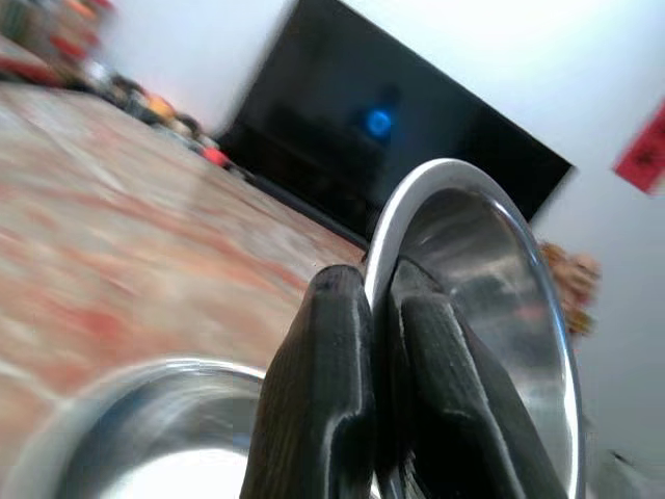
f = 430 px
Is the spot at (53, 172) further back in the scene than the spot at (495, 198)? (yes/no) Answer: Yes
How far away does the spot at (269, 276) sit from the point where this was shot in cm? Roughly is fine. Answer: The depth is 50 cm.
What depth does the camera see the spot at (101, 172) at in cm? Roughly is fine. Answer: I'd say 49 cm.
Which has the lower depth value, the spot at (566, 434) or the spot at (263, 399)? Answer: Looks like the spot at (263, 399).
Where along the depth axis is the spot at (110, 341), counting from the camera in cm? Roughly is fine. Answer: Maybe 27 cm.
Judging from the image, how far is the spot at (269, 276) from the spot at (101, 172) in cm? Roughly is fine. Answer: It comes to 23 cm.
